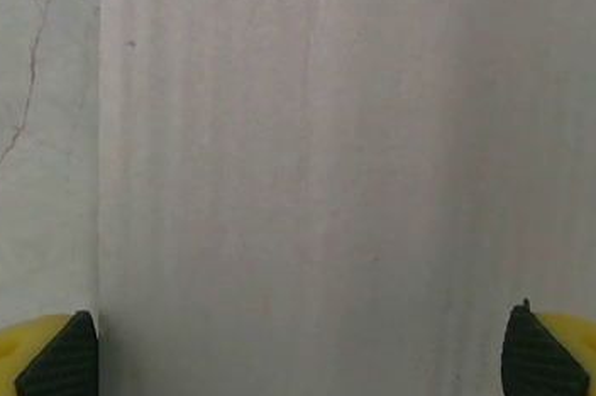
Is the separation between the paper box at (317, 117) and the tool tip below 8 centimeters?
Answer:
yes
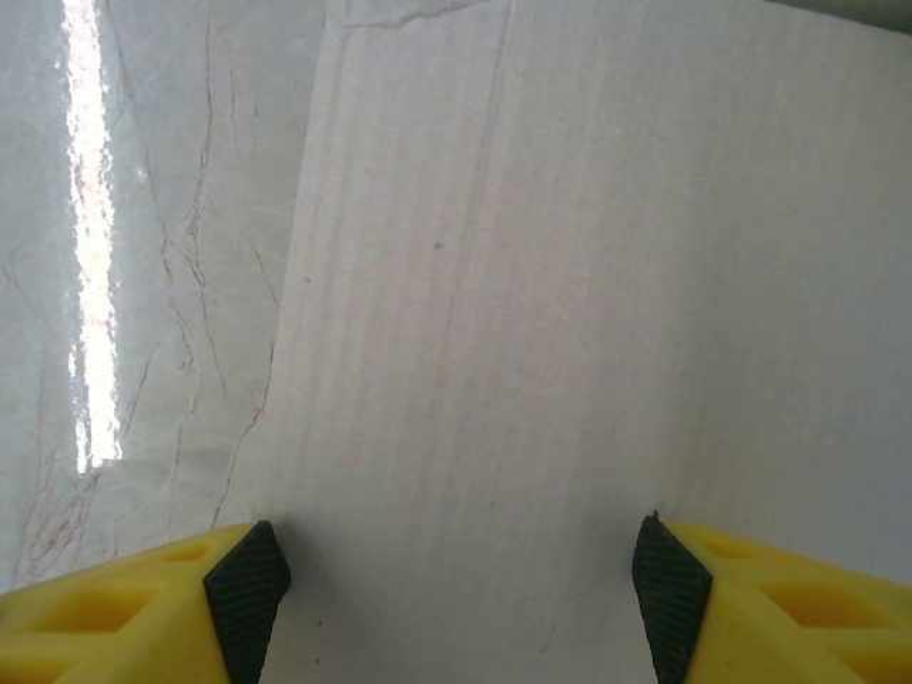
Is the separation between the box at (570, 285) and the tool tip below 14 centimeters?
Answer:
yes
